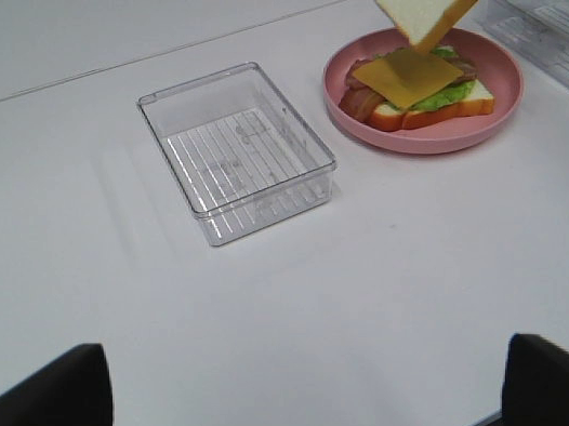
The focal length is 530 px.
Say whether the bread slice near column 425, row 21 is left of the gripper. Nope
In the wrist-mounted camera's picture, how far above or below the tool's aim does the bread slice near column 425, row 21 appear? Looks like 8.1 cm up.
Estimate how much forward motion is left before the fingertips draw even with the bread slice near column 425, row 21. Estimated 41.0 cm.
